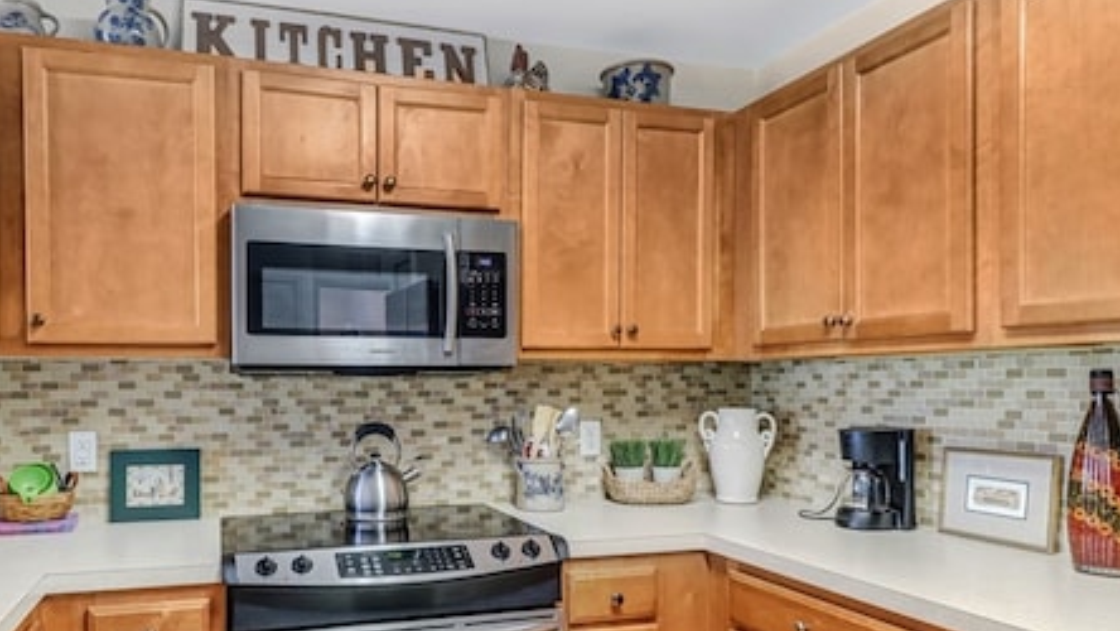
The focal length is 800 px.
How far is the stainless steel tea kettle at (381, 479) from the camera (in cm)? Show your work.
Endpoints: (381, 421), (381, 524)
Real span ≈ 28.3 cm
Apparent span = 524 − 421 = 103 px
Distance from the camera = focal length × real span ÷ apparent span = 800 × 28.3 ÷ 103 = 219.8 cm
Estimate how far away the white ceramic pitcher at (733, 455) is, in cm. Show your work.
Endpoints: (739, 407), (739, 505)
Real span ≈ 31.0 cm
Apparent span = 505 − 407 = 98 px
Distance from the camera = focal length × real span ÷ apparent span = 800 × 31.0 ÷ 98 = 253.1 cm
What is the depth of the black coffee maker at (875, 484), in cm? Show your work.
Endpoints: (875, 426), (875, 529)
Real span ≈ 27.3 cm
Apparent span = 529 − 426 = 103 px
Distance from the camera = focal length × real span ÷ apparent span = 800 × 27.3 ÷ 103 = 212.0 cm
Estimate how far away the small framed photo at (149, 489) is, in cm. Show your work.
Endpoints: (108, 484), (201, 484)
Real span ≈ 26.6 cm
Apparent span = 201 − 108 = 93 px
Distance from the camera = focal length × real span ÷ apparent span = 800 × 26.6 ÷ 93 = 228.8 cm
